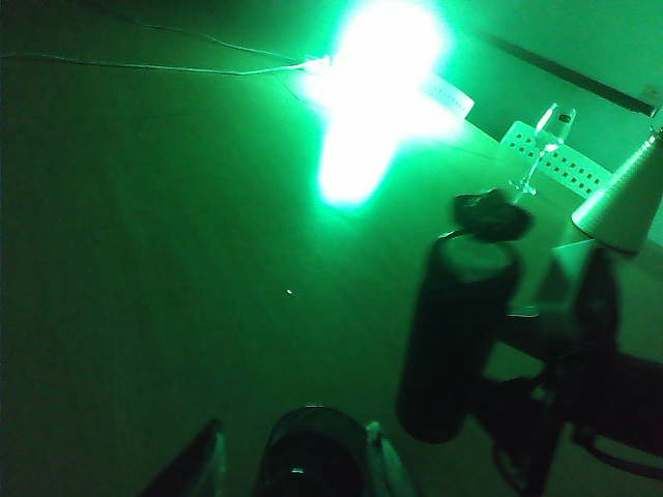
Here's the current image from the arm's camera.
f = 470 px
Which is closest to the camera between the point at 618,254 and the point at 341,479? Answer in a sentence.
The point at 341,479 is closer to the camera.
How much is the distance from the point at 195,242 to the point at 111,71? Tell me briefly.
Estimated: 65.3 cm.
Say which is more distant from the camera: the point at 503,414 or the point at 111,71. Tell me briefly.
The point at 111,71, by depth.
Has the point at 623,222 got more than 180 cm of space between it and the camera? Answer yes or no.
No
